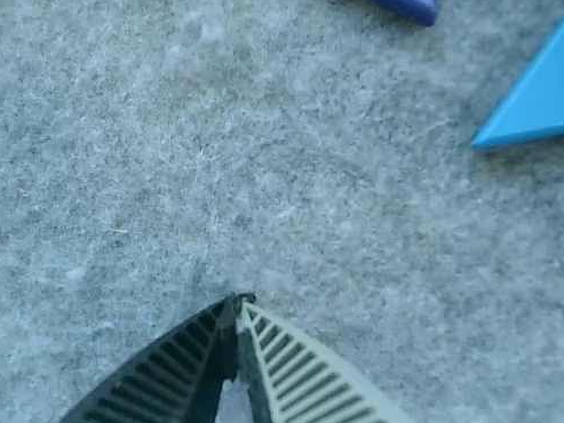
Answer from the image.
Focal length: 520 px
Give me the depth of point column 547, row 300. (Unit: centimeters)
12 centimeters
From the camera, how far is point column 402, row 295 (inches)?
5 inches
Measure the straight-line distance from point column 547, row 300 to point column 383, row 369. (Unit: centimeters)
4 centimeters
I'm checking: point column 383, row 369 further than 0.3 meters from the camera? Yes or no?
No
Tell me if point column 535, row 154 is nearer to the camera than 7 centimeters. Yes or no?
No
